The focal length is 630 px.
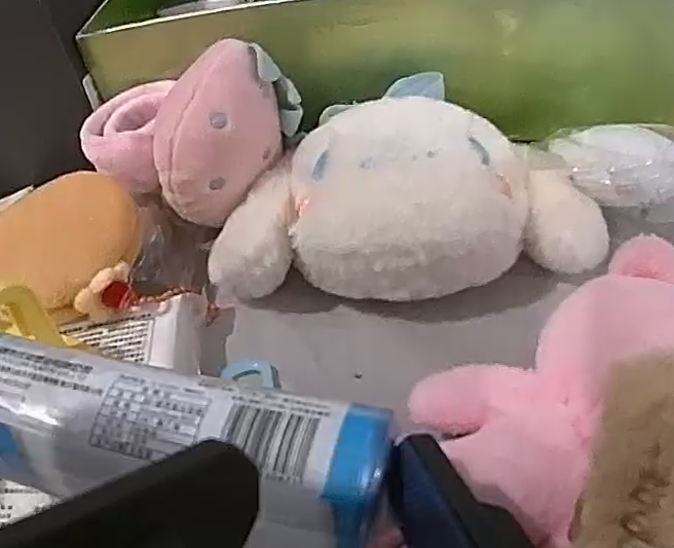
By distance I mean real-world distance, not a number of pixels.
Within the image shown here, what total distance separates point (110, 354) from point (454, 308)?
110mm

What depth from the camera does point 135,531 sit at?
0.062 metres

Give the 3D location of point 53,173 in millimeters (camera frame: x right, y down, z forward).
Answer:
(-129, -47, 267)

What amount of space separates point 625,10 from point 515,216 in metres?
0.092

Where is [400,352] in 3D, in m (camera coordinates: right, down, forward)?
(0.020, 0.024, 0.196)

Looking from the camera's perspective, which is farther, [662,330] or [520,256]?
[520,256]

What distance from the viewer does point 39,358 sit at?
0.395 feet

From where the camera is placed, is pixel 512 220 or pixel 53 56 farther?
pixel 53 56

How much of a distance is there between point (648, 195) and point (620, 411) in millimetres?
104

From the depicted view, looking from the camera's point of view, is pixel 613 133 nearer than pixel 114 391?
No

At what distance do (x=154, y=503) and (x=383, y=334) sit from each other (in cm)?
14.0

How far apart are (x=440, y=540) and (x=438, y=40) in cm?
17.8

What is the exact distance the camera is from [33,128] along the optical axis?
24.8 centimetres

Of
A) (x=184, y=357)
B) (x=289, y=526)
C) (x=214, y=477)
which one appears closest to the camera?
(x=214, y=477)

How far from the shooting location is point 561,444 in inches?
4.94

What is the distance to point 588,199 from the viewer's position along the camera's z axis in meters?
0.193

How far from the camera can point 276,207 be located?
206 millimetres

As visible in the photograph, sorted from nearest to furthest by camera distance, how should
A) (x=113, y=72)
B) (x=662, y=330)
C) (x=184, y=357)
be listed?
1. (x=662, y=330)
2. (x=184, y=357)
3. (x=113, y=72)

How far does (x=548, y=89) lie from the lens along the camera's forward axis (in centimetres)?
22.8

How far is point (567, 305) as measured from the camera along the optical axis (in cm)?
14.6

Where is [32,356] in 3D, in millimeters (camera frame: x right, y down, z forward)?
(-63, 18, 120)

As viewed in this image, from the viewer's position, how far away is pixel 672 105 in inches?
8.86

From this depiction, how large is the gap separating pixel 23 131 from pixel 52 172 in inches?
1.00
